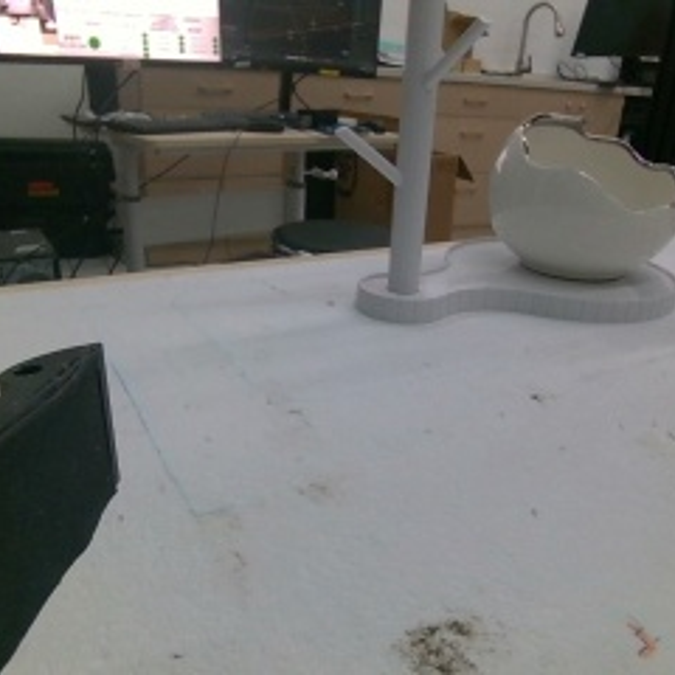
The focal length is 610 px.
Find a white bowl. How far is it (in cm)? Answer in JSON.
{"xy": [589, 203], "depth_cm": 38.7}
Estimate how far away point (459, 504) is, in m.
0.215
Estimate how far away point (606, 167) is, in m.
0.475
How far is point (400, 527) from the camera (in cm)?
20.3
